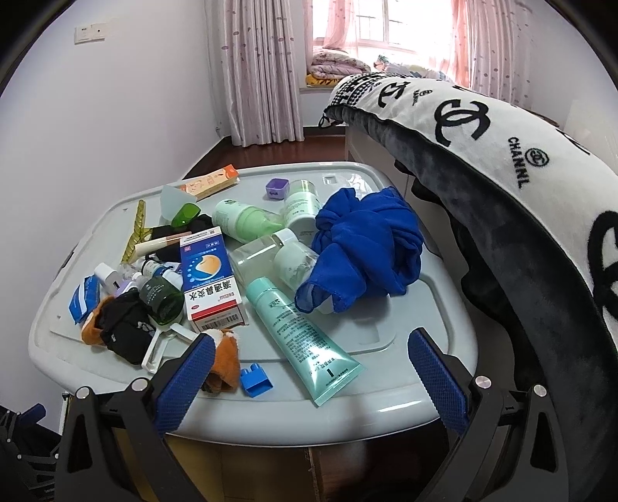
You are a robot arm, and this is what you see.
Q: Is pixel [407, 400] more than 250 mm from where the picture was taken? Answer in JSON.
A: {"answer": false}
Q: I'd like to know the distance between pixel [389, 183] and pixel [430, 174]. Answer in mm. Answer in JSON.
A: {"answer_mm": 111}
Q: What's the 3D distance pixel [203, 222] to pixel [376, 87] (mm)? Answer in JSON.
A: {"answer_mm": 553}
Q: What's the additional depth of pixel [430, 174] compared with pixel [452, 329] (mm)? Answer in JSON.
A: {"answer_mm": 87}
